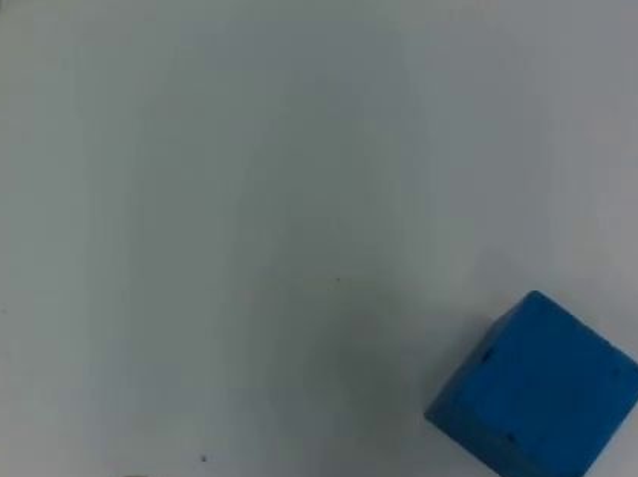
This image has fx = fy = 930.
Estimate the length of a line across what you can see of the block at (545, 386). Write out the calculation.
Real span ~ 6.3 cm
Opposite edges: (488, 465), (588, 329)
Span in pixels = sqrt((588 - 488)**2 + (465 - 329)**2) = 169 px
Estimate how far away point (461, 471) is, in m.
0.35
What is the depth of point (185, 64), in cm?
40.4
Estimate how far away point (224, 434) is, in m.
0.36
